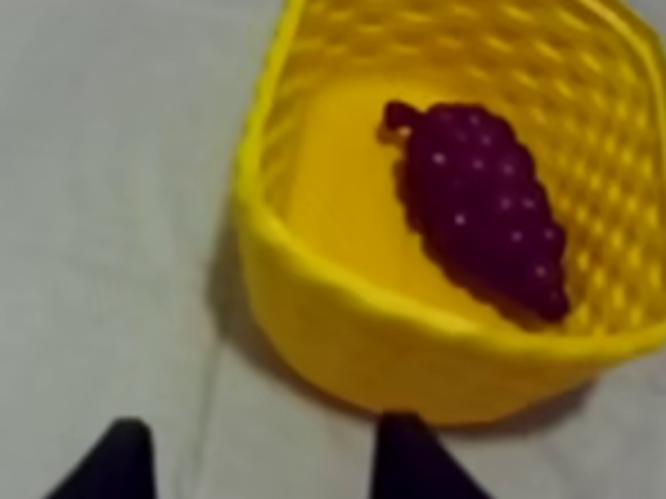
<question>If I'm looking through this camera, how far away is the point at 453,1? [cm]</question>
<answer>42.6 cm.</answer>
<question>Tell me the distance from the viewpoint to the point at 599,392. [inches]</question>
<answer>15.8 in.</answer>
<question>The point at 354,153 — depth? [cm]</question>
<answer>43.9 cm.</answer>
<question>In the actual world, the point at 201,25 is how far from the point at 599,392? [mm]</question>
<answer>285 mm.</answer>
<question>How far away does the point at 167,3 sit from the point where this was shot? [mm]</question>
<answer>472 mm.</answer>
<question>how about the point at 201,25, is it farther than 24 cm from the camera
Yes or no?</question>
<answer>Yes.</answer>
